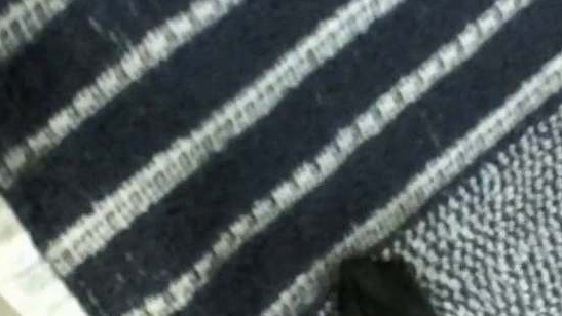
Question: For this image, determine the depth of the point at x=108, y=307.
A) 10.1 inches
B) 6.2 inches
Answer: B) 6.2 inches

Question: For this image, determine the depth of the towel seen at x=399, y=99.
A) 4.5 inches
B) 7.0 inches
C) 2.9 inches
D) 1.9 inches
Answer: B) 7.0 inches

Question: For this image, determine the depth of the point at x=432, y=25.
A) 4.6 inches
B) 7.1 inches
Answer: B) 7.1 inches

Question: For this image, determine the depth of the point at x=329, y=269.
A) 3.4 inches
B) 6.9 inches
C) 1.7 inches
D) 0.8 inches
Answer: B) 6.9 inches

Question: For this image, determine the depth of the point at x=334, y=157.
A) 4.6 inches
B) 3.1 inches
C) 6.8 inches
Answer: C) 6.8 inches

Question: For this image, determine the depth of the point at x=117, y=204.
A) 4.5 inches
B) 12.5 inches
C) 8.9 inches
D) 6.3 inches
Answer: D) 6.3 inches

